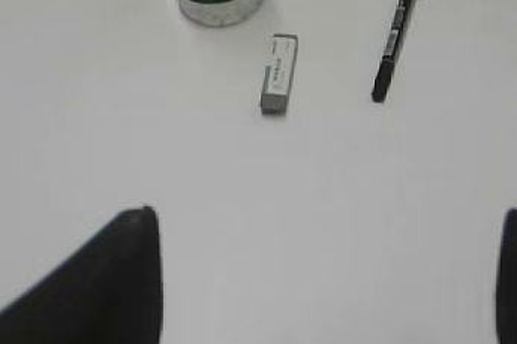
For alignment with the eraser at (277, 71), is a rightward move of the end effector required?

no

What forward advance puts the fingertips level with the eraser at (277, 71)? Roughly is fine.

32 centimeters

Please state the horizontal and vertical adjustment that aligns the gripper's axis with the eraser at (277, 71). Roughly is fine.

left 2 centimeters, down 9 centimeters

